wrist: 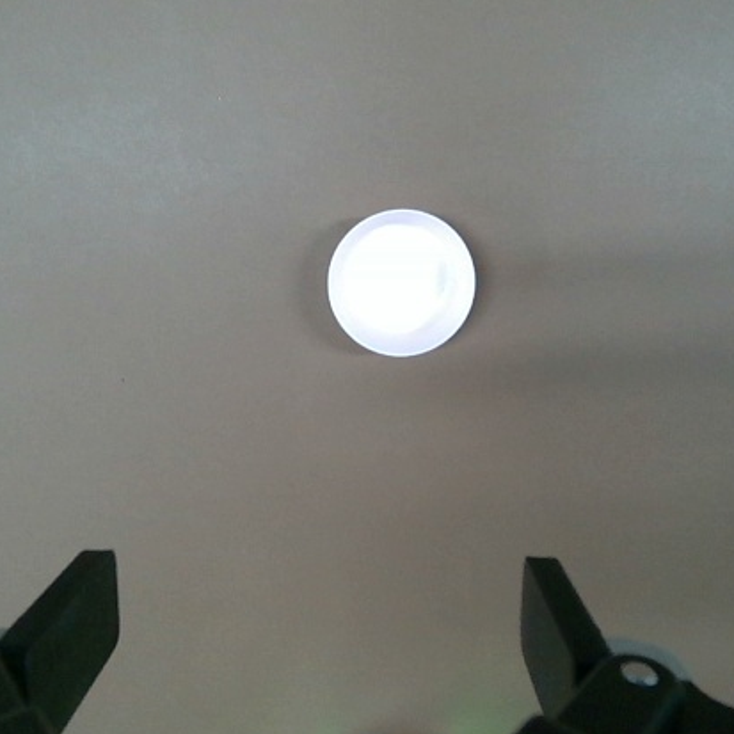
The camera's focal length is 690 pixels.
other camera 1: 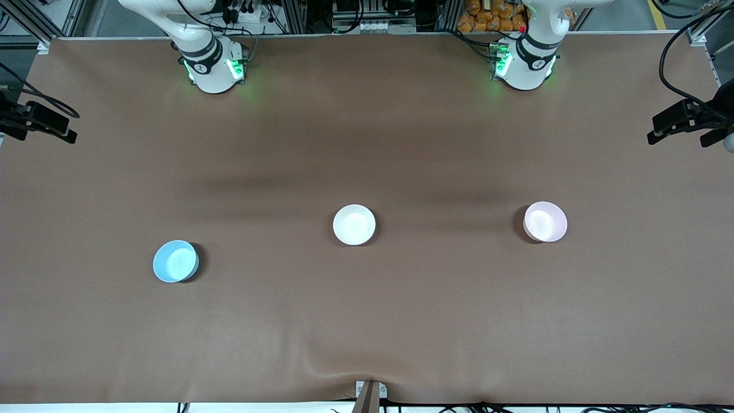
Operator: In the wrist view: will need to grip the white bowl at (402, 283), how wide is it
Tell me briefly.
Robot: About 12.6 centimetres, judging by the image.
